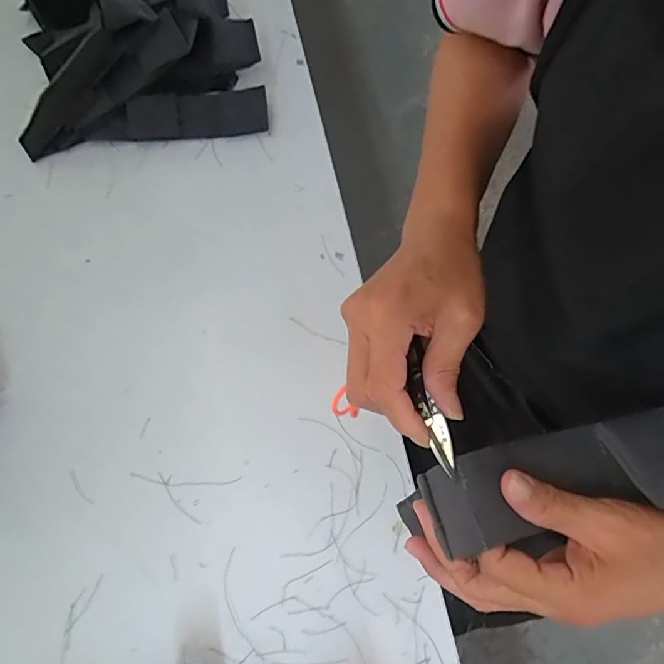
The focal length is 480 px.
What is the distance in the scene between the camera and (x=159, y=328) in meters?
0.453

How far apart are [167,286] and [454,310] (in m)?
0.327

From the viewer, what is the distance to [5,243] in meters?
0.507

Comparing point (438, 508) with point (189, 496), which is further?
point (189, 496)

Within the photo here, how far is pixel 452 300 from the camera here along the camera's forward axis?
0.238 meters

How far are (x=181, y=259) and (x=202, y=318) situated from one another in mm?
78

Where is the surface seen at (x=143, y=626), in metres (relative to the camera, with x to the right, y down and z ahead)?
(-0.140, 0.218, 0.344)

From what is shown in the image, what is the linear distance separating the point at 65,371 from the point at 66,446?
0.072 metres

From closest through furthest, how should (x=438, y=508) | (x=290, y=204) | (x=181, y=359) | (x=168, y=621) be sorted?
1. (x=438, y=508)
2. (x=168, y=621)
3. (x=181, y=359)
4. (x=290, y=204)

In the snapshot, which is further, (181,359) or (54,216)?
(54,216)

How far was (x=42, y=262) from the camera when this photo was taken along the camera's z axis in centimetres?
49.0

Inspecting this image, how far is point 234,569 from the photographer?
0.356 meters

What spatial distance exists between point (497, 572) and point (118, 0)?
0.588 m

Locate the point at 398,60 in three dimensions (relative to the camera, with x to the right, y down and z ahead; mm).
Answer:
(235, -947, 1759)

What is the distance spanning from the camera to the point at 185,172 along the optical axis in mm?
527

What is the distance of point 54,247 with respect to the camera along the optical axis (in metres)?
0.494

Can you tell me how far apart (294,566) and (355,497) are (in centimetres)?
7.0

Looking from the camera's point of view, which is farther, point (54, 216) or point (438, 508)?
point (54, 216)

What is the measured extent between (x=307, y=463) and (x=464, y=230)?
22.6cm

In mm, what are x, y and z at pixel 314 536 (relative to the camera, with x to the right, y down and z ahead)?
(-13, 159, 363)

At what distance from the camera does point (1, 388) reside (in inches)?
17.26

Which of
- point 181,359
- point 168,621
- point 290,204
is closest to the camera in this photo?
point 168,621

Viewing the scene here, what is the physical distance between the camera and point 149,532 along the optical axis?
0.372m
